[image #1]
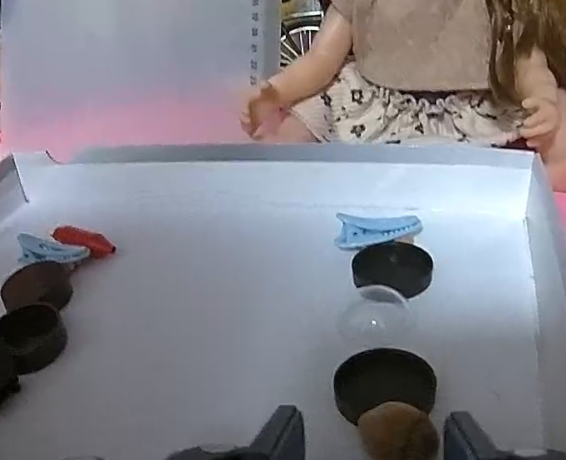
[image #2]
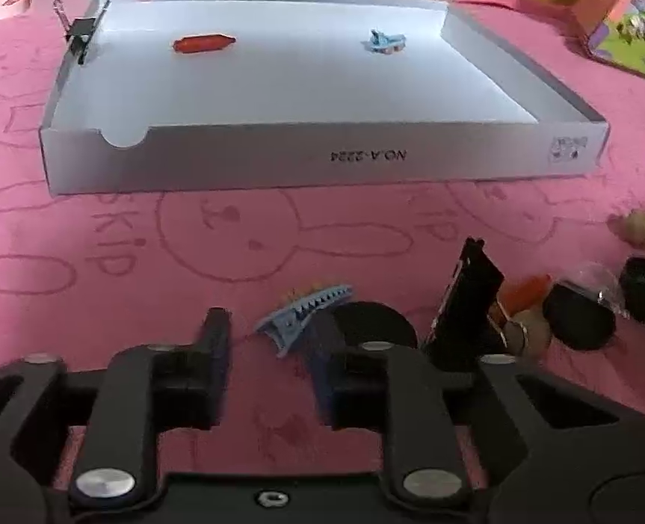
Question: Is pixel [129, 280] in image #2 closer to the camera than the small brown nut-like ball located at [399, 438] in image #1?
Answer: No.

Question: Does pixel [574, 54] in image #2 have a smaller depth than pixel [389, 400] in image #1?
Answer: No.

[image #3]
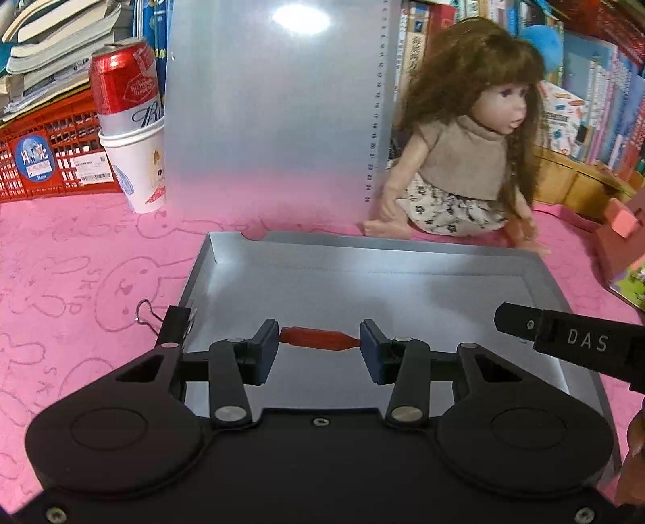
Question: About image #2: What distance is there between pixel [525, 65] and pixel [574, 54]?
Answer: 196 mm.

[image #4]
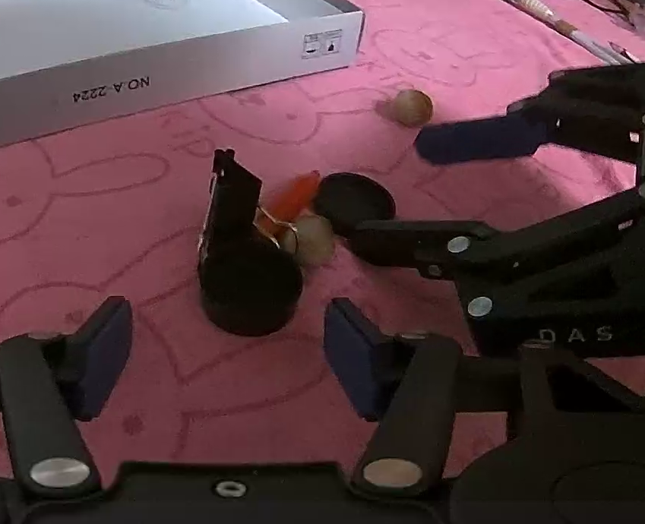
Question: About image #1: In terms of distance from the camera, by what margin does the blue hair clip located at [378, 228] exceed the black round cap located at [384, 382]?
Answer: 75 mm.

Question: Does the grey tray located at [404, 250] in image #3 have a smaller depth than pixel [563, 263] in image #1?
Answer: No.

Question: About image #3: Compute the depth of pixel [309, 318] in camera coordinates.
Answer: 207 mm.

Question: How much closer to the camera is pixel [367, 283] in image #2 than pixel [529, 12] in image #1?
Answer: 90 mm.

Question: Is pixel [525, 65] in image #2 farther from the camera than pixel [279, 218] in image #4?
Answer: Yes.

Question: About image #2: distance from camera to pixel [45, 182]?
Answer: 239 mm.

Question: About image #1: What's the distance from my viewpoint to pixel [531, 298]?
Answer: 231 mm.

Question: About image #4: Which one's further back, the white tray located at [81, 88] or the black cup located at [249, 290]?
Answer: The white tray.

